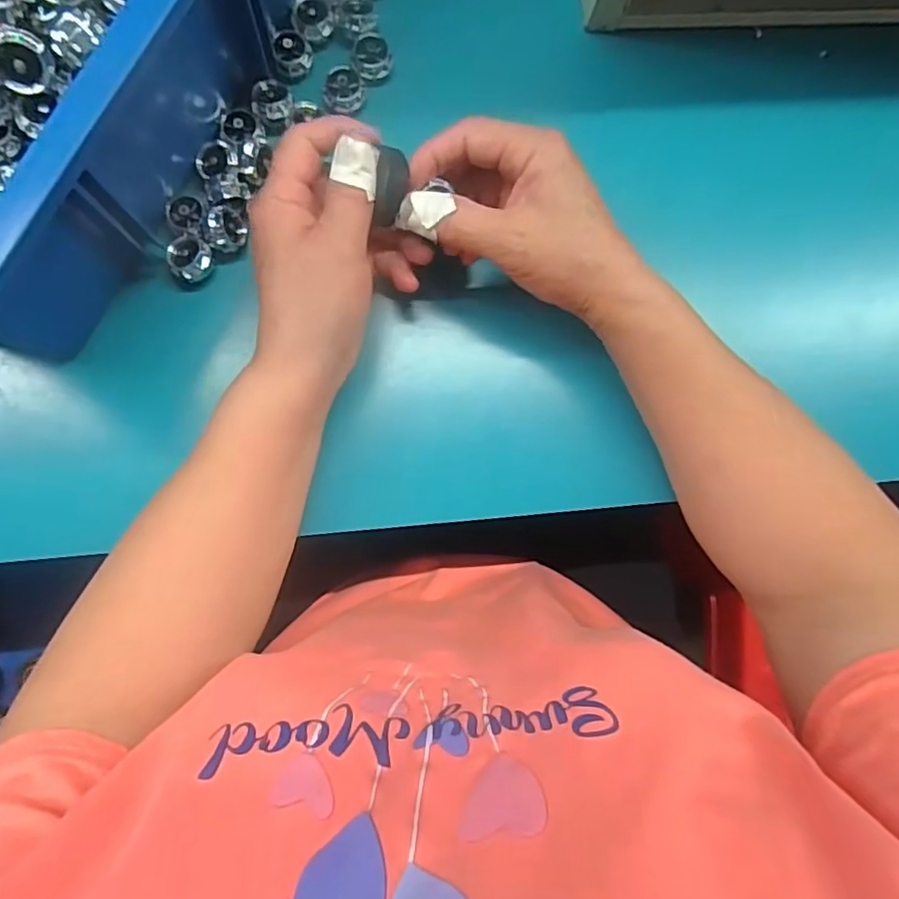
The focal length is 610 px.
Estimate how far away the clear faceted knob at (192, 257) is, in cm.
34.1
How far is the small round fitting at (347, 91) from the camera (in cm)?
36.0
